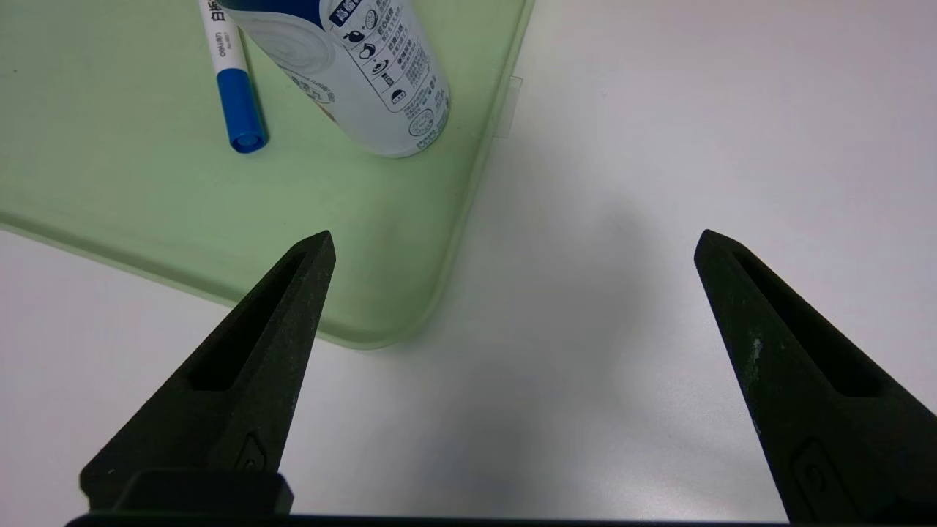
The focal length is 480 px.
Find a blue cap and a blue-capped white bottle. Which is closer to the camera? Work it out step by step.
Blue cap: at (239, 103), depth ≈ 22.5 cm
Blue-capped white bottle: at (349, 48), depth ≈ 14.0 cm
Comparison: 14.0 < 22.5
Answer: blue-capped white bottle
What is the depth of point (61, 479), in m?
0.23
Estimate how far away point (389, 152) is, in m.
0.21
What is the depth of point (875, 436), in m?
0.06
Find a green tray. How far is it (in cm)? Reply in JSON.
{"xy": [132, 189], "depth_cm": 24.6}
